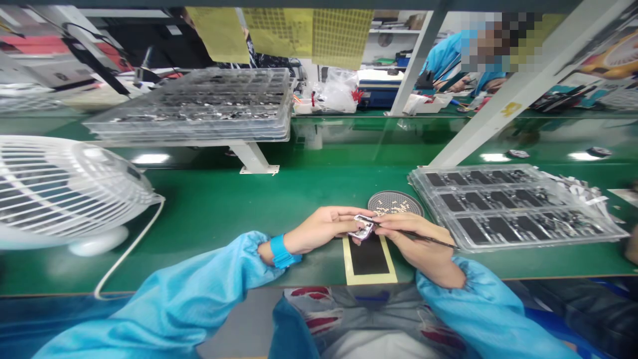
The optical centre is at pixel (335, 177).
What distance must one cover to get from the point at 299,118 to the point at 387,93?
43.0 centimetres

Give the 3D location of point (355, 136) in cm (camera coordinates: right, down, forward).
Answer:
(11.6, -31.0, 87.9)

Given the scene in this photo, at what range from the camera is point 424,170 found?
37.5cm

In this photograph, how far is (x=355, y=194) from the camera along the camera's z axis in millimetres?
377

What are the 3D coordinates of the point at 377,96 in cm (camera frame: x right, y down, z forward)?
(19.2, -49.0, 70.0)

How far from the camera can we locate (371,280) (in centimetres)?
24.7

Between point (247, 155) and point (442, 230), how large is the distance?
1.333 ft

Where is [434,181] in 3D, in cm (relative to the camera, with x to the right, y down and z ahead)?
(24.0, 1.0, 37.6)

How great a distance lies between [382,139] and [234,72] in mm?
701

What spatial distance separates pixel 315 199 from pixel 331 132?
604mm

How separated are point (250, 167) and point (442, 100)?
873 millimetres

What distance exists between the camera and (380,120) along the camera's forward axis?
2.501ft

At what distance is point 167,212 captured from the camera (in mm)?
350

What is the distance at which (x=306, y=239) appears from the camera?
216 millimetres

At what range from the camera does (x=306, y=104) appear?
2.132 ft

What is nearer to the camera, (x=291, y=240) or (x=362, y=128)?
(x=291, y=240)

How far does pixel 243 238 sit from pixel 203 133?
24.5 cm

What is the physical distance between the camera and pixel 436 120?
35.41 inches

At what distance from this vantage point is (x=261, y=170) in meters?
0.403
